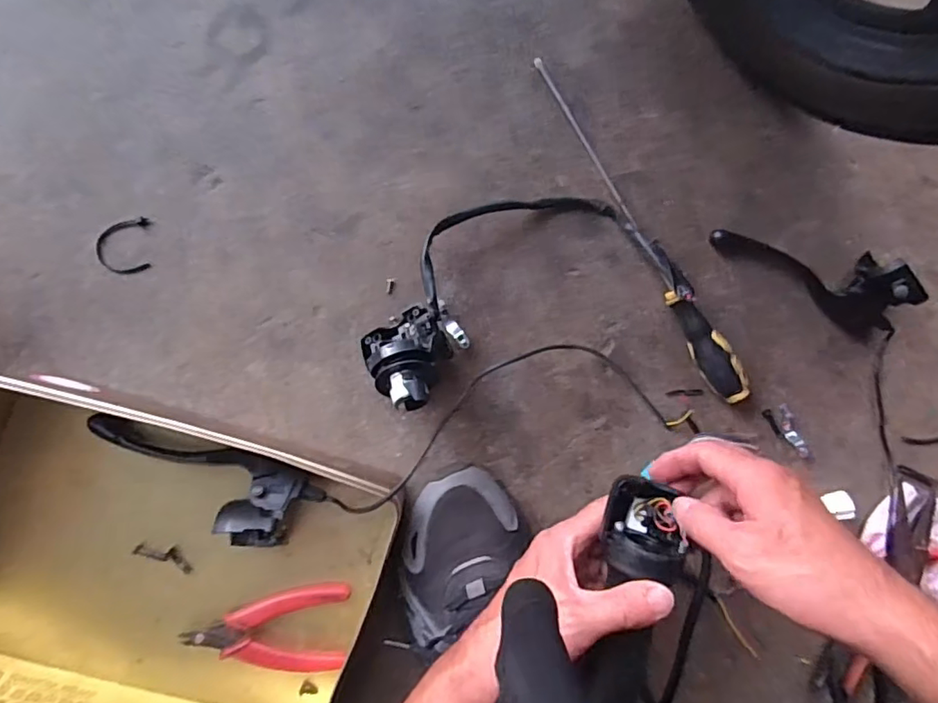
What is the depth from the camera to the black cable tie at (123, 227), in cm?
43.1
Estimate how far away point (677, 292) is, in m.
0.462
